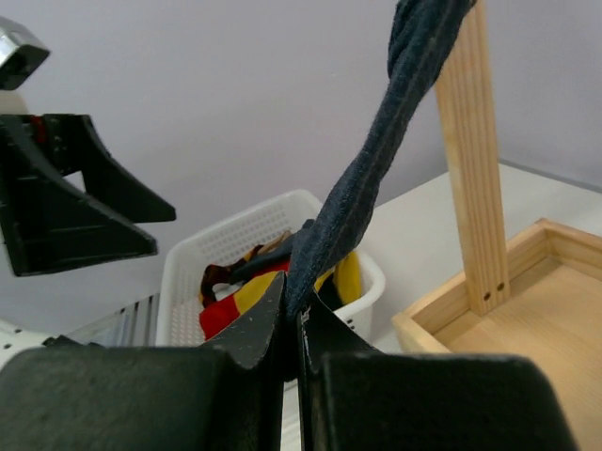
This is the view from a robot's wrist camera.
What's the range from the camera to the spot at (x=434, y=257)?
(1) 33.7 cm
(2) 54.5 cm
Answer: (2) 54.5 cm
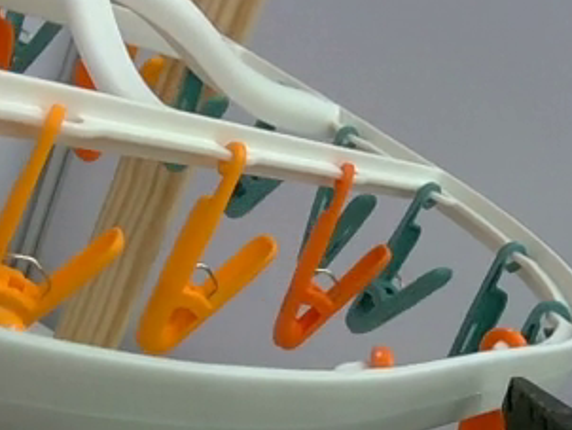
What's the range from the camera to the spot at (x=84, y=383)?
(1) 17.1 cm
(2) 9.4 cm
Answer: (2) 9.4 cm
